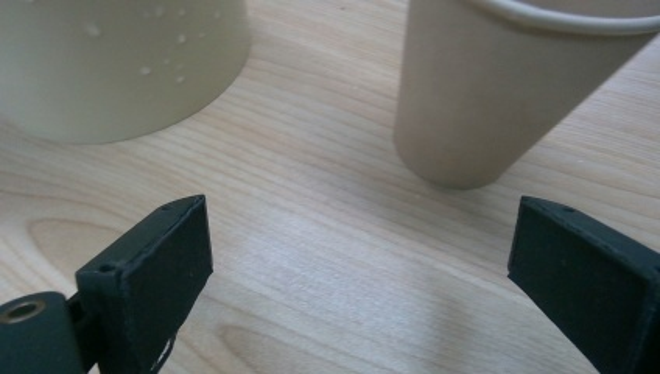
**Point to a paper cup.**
x=498, y=86

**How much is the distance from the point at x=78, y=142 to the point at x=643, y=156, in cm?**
25.9 cm

